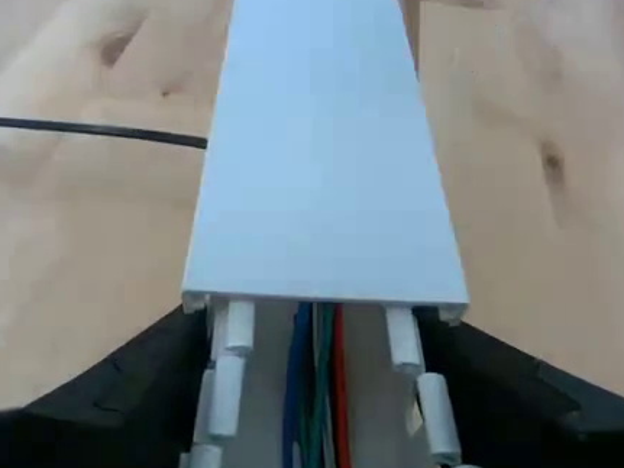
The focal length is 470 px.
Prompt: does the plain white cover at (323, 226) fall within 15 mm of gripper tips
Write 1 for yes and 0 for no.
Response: 0

